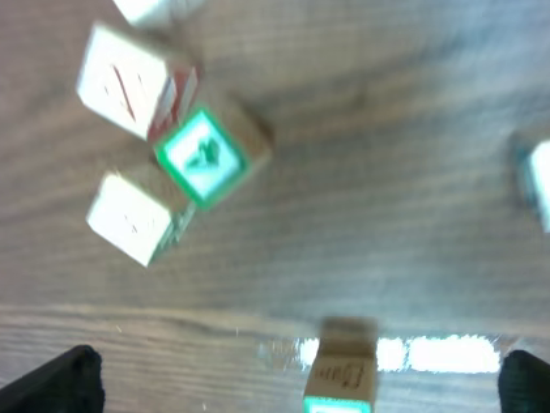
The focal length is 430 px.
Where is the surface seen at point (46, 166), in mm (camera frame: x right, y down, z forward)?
(-114, -20, 223)

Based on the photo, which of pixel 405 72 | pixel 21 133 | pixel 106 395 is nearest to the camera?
pixel 405 72

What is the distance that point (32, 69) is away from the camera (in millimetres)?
209

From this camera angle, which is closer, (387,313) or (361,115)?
(361,115)

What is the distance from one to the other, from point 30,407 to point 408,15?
162 millimetres

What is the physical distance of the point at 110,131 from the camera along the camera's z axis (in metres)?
0.207

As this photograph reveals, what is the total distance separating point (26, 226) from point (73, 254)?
3.0cm

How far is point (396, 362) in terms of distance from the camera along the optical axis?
200mm

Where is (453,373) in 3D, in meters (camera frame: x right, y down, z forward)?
(0.085, 0.079, 0.193)

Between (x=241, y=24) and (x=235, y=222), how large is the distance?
86 mm

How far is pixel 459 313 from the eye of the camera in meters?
0.183

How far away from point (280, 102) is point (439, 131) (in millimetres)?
66

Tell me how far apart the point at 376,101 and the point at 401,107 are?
10mm

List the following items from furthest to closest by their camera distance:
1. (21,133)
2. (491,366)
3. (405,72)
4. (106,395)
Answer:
(106,395), (21,133), (491,366), (405,72)

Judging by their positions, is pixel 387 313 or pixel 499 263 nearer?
pixel 499 263

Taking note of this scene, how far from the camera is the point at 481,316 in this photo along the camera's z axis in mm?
181

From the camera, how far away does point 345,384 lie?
0.186 m

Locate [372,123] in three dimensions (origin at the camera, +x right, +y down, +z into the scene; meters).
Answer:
(0.040, -0.034, 0.171)

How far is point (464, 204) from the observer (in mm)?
169

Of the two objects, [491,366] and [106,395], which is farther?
[106,395]

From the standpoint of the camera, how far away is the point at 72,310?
0.814ft

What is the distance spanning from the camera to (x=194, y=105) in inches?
7.51

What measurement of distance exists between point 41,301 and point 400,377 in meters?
0.204
